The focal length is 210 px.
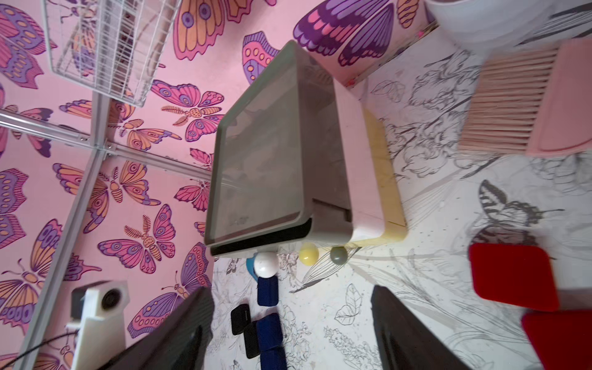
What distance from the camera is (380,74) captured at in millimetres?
397

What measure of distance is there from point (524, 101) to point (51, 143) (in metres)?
1.023

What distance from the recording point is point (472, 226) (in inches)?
9.87

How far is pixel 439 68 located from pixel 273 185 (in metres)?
0.315

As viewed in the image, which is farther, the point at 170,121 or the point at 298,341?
the point at 170,121

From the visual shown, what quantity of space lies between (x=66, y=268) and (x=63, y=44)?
51.5 cm

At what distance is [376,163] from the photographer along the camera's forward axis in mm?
292

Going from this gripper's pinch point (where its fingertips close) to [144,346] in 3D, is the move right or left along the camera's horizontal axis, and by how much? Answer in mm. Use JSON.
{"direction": "left", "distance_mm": 46}

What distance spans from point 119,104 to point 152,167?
0.270 metres

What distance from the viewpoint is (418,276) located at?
279mm

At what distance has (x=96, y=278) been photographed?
0.587 meters

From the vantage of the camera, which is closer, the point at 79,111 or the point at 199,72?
the point at 199,72

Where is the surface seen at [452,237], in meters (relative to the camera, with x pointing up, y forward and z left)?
(-0.066, 0.262, -0.204)

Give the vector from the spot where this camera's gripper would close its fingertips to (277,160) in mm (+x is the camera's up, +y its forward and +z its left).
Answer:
(70, 119, 15)

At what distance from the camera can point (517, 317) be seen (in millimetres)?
211

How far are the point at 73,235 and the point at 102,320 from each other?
51.7 cm

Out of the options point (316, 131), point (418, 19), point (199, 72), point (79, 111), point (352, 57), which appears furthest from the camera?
point (79, 111)

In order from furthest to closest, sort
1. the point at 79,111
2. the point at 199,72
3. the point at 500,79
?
the point at 79,111 > the point at 199,72 > the point at 500,79

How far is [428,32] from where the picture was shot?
0.353m

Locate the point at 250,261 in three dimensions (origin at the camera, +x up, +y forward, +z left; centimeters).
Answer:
(-20.2, 56.6, 10.9)

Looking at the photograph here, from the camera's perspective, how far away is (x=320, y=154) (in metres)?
0.200

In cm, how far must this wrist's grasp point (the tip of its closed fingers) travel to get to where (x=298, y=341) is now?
38.4

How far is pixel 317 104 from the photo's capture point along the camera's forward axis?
223mm

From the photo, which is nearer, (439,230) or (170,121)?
(439,230)

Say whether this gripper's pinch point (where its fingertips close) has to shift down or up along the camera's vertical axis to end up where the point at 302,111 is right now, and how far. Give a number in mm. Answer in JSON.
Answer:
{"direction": "up", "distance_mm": 113}

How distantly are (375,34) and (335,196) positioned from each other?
345mm

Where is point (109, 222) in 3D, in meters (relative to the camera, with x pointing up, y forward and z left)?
(-0.117, 0.639, 0.558)
